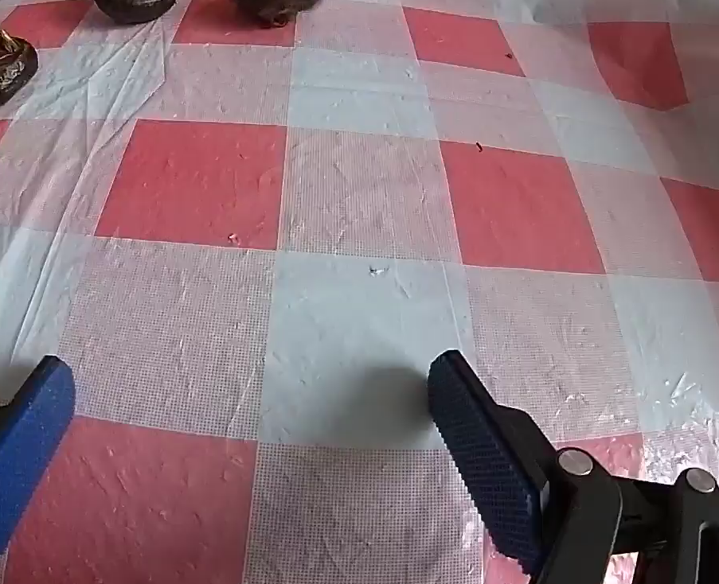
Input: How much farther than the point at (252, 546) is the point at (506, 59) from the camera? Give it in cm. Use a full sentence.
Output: Depth-wise, the point at (506, 59) exceeds the point at (252, 546) by 11.8 cm.
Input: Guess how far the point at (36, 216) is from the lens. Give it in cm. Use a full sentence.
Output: From where the picture was taken, the point at (36, 216) is about 13.2 cm away.
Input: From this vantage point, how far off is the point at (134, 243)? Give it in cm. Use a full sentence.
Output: Relative to the camera, the point at (134, 243) sits at a depth of 13.4 cm.
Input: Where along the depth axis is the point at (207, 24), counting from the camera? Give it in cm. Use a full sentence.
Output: The point at (207, 24) sits 20.0 cm from the camera.
